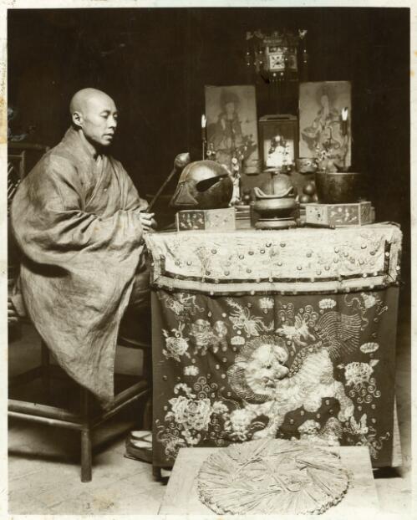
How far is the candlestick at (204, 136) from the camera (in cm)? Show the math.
Endpoints: (203, 113), (204, 159)
True size ~ 30.2 cm
Size in pixels = sqrt((204 - 203)**2 + (159 - 113)**2) = 46 px
Focal length ~ 610 px
Depth = focal length * true size / size in pixels = 610 * 30.2 / 46 = 400.5 cm
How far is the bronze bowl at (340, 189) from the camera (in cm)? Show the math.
Endpoints: (316, 187), (360, 187)
True size ~ 23.5 cm
Size in pixels = 360 - 316 = 44 px
Depth = focal length * true size / size in pixels = 610 * 23.5 / 44 = 325.8 cm
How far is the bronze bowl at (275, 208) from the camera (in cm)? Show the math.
Endpoints: (252, 209), (297, 207)
True size ~ 22.8 cm
Size in pixels = sqrt((297 - 252)**2 + (209 - 207)**2) = 45 px
Depth = focal length * true size / size in pixels = 610 * 22.8 / 45 = 309.1 cm
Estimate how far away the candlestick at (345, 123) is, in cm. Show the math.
Endpoints: (345, 106), (344, 135)
True size ~ 16.2 cm
Size in pixels = sqrt((345 - 344)**2 + (135 - 106)**2) = 29 px
Depth = focal length * true size / size in pixels = 610 * 16.2 / 29 = 340.8 cm
